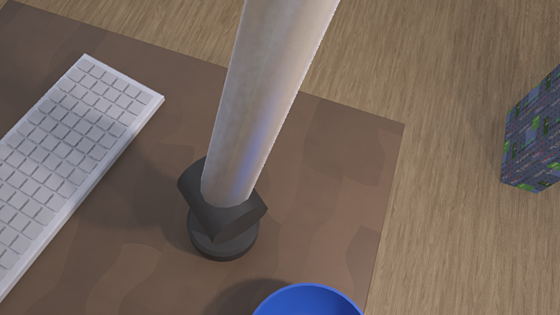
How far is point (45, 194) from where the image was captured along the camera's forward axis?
1.746 ft

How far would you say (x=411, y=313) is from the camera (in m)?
1.310

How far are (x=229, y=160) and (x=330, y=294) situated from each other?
0.220m

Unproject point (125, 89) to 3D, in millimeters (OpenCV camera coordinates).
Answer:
(-205, -90, 605)

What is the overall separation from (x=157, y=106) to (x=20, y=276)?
0.845 ft

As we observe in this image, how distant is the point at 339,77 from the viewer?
1.638m

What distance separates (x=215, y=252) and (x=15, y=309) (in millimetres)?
224

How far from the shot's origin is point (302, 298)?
50.1cm

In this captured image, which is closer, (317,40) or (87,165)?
(317,40)

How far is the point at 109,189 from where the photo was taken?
560mm

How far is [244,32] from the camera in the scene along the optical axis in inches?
10.14

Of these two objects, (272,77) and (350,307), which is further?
(350,307)

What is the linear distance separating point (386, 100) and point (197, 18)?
2.485 feet

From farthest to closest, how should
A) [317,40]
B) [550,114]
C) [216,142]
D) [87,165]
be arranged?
1. [550,114]
2. [87,165]
3. [216,142]
4. [317,40]

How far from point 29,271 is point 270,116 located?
378mm

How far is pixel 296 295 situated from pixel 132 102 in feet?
1.066

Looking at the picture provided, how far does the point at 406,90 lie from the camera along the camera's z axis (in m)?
1.643

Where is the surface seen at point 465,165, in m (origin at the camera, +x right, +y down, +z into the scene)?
(0.628, 0.026, 1.535)

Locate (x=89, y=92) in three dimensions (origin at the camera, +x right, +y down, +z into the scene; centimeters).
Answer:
(-24.9, -8.5, 59.5)

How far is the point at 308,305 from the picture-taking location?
50.6cm

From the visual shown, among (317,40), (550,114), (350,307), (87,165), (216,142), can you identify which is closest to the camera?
(317,40)

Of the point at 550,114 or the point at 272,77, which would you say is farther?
the point at 550,114

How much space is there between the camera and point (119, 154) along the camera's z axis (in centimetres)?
57.5
